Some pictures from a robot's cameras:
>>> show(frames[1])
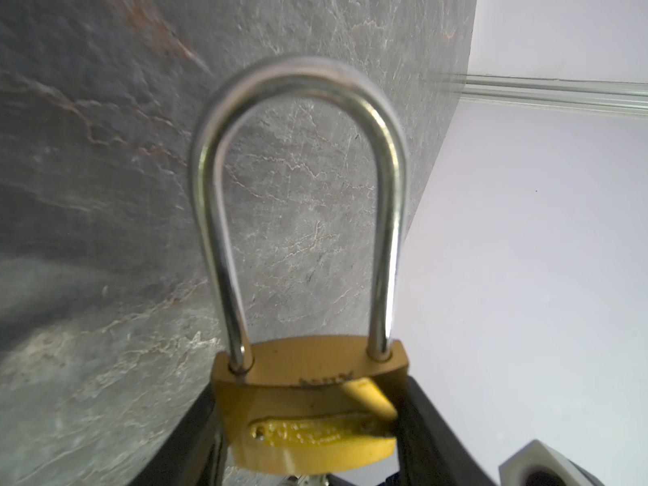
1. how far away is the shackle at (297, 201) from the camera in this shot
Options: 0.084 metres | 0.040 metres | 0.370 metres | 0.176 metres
0.176 metres
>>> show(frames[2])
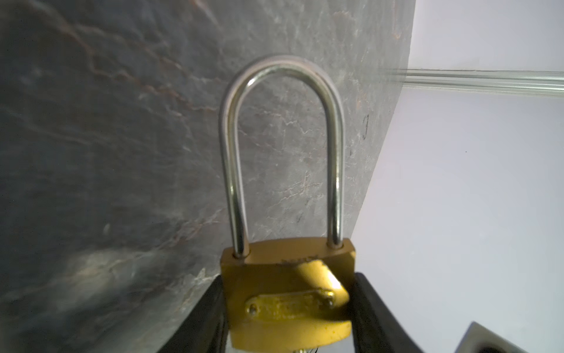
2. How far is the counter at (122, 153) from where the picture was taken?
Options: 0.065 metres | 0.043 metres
0.065 metres
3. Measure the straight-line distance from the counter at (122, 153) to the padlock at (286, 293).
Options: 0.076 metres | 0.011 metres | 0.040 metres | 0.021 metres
0.076 metres
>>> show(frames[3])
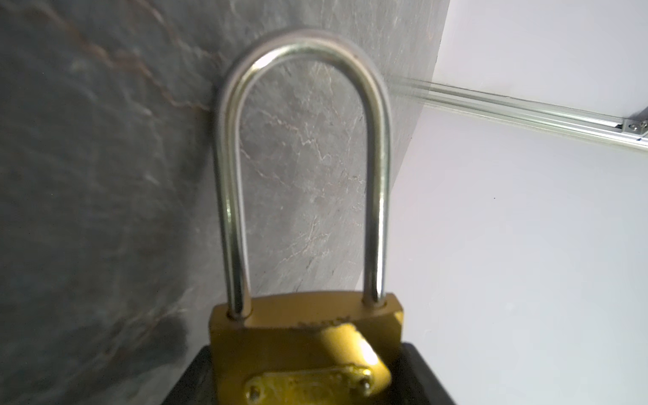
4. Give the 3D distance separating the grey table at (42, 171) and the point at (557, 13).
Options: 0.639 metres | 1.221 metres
0.639 metres
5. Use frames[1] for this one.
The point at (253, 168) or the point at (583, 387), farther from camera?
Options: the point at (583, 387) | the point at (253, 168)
the point at (583, 387)
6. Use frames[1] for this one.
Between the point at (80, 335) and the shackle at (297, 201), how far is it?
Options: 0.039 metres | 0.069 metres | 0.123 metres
0.123 metres
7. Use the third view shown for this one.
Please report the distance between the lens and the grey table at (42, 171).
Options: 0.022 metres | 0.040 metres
0.040 metres
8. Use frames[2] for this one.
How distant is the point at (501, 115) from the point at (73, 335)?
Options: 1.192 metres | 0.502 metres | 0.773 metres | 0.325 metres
0.773 metres
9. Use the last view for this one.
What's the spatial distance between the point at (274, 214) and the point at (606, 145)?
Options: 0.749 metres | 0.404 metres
0.749 metres
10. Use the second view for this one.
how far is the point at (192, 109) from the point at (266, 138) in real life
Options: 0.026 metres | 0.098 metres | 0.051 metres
0.051 metres
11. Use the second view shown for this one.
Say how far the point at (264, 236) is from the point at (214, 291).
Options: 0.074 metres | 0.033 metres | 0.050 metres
0.074 metres
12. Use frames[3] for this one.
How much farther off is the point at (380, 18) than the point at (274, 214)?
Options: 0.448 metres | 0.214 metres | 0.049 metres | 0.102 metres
0.049 metres
